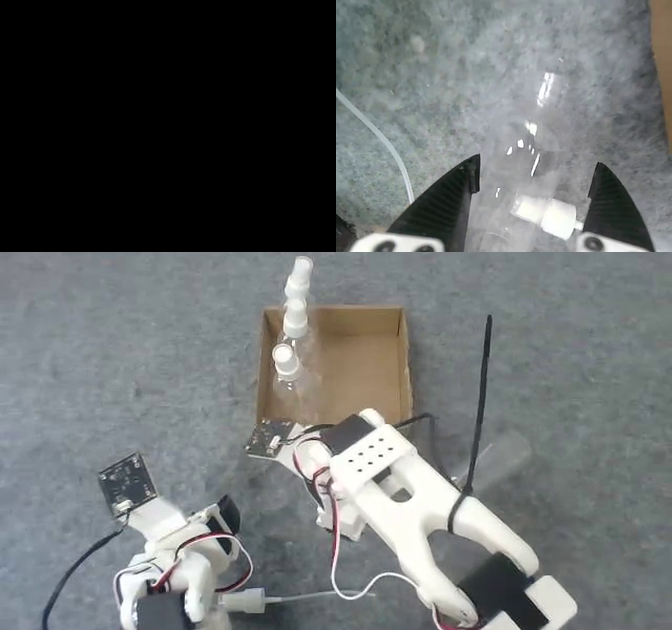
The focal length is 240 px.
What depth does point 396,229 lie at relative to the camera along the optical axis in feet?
0.265

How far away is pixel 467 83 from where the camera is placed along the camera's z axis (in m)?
0.137

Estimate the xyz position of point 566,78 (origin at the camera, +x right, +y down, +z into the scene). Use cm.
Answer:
(3.5, -2.7, 13.4)

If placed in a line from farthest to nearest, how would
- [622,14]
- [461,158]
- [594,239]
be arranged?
[461,158]
[622,14]
[594,239]

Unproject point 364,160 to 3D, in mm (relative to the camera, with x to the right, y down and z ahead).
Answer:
(-98, 24, 169)

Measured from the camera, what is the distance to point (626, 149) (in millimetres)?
157

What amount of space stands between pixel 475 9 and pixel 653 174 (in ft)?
0.510

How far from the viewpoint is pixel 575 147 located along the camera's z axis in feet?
0.519

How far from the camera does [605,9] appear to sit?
0.114 meters

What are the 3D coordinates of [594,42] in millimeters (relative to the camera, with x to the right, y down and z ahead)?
(46, -43, 124)

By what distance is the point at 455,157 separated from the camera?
0.545 ft

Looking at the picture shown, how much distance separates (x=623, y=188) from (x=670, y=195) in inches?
4.11

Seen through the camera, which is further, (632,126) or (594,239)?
(632,126)

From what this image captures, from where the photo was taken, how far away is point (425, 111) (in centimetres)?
14.8

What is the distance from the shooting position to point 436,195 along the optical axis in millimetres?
102

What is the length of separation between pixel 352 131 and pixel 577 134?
0.147 m

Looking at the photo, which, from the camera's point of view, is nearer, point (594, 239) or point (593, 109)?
point (594, 239)

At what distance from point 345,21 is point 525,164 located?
0.135 m

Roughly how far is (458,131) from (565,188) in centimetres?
8.8

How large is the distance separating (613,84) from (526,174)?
3.23 inches

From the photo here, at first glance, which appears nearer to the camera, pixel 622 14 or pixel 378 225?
pixel 622 14

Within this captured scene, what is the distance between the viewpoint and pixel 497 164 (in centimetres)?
16.8

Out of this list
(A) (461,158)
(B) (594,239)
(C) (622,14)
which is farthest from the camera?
(A) (461,158)
